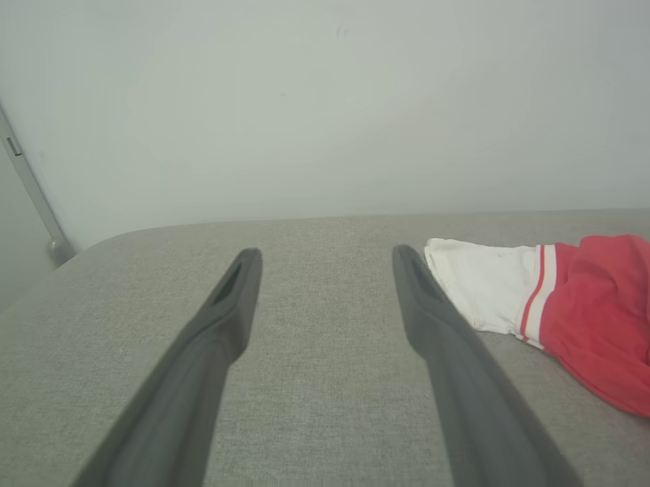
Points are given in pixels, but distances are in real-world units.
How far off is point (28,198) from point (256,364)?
A straight line from point (256,364) to point (28,198) would be 28.7 inches long.
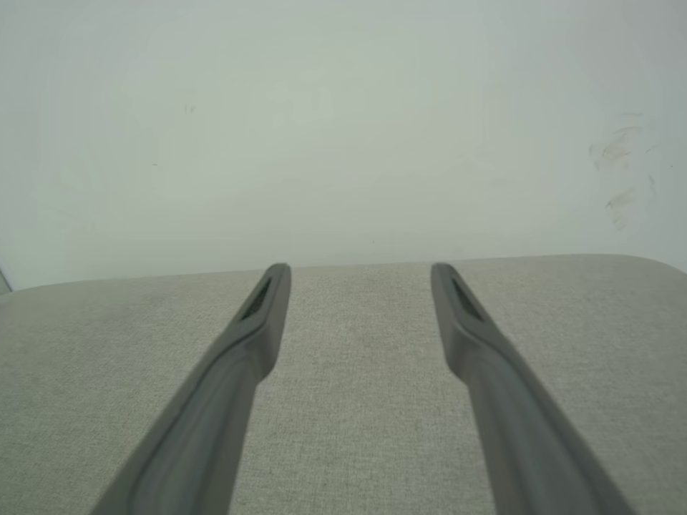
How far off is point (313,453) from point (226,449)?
A straight line from point (226,449) to point (313,453) would be 7.8 inches long.
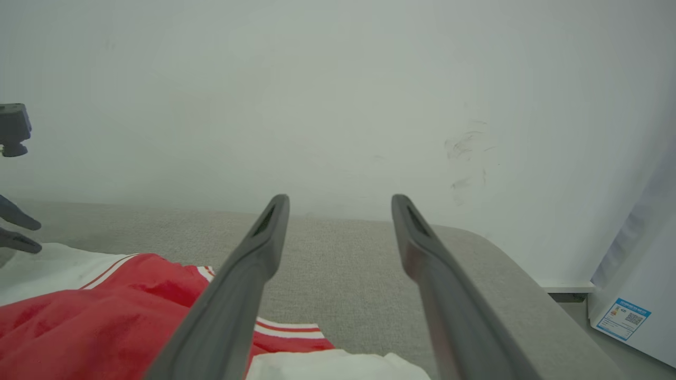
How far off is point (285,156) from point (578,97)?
A straight line from point (578,97) to point (285,156) would be 26.2 inches long.
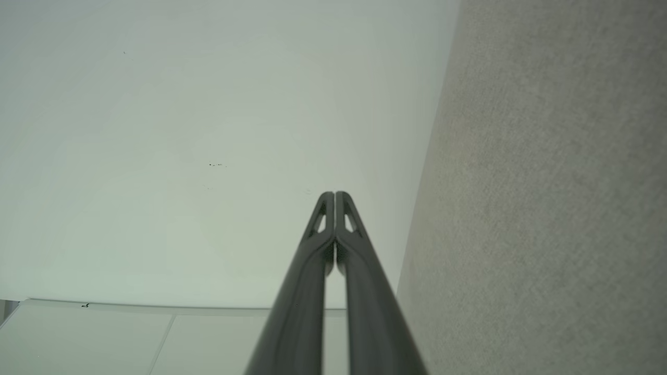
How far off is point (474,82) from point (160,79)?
A straight line from point (160,79) to point (474,82) would be 23.4 inches long.
